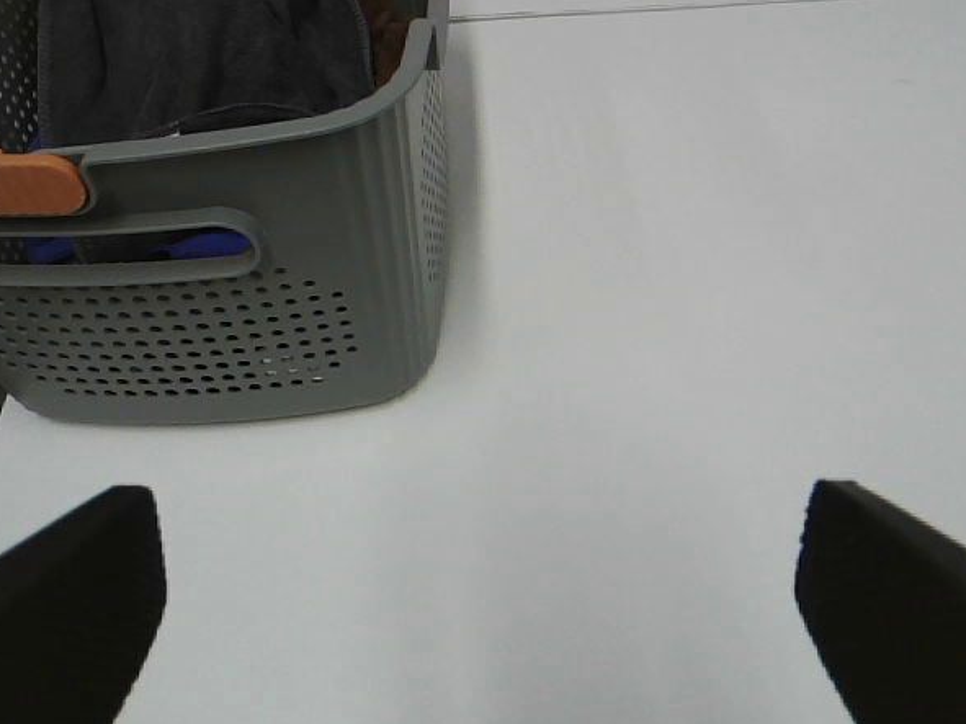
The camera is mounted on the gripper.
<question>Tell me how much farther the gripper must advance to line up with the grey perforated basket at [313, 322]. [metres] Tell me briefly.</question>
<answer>Looks like 0.251 m.</answer>
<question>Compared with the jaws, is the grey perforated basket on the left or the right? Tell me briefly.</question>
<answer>Hmm, left.</answer>
